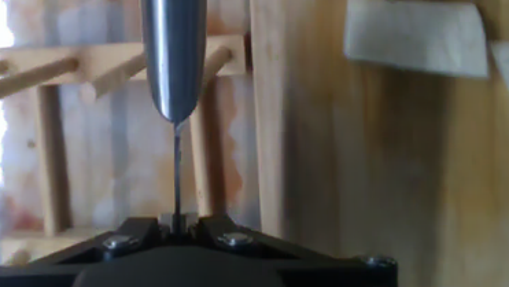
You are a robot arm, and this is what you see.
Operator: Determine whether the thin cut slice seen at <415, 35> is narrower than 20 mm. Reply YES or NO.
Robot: NO.
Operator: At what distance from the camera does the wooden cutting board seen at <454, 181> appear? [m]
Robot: Approximately 0.31 m.
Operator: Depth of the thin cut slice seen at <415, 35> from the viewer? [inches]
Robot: Approximately 12 in.
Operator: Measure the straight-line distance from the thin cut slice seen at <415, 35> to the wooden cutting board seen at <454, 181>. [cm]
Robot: Approximately 8 cm.
